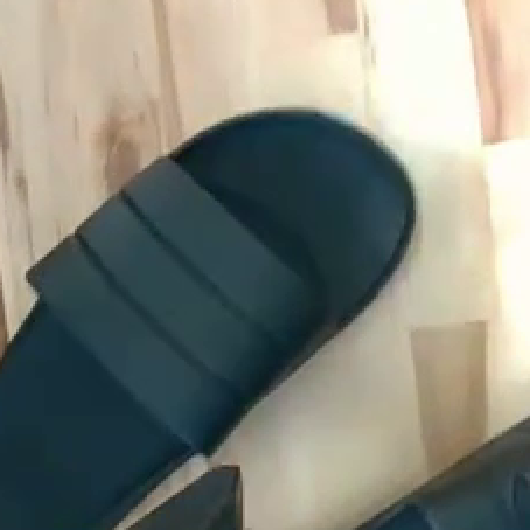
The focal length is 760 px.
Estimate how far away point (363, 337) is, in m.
0.318
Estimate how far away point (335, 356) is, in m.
0.321
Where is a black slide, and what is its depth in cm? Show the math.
Pixel: (225, 265)
Opposite edges: (60, 246), (226, 432)
Span in pixels = √((226 − 60)² + (432 − 246)²) = 249 px
Physical span ≈ 9.4 cm
Depth = focal length × physical span ÷ span in pixels = 760 × 9.4 ÷ 249 = 28.7 cm
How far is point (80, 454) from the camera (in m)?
0.315
